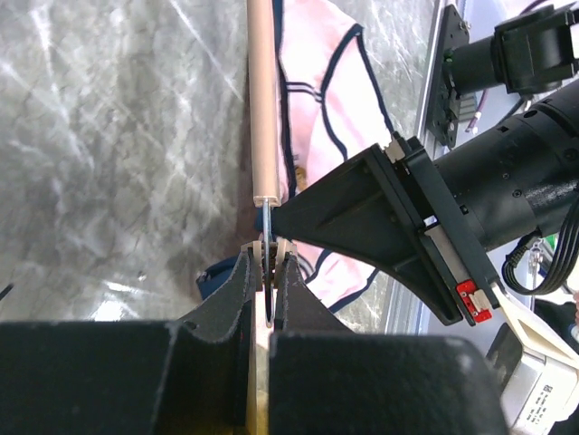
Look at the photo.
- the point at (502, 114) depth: 64.0 cm.
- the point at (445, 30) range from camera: 47.7 cm.
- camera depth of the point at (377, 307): 36.7 cm.
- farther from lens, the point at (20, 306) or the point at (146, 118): The point at (146, 118).
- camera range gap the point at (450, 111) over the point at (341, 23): 13.3 cm.
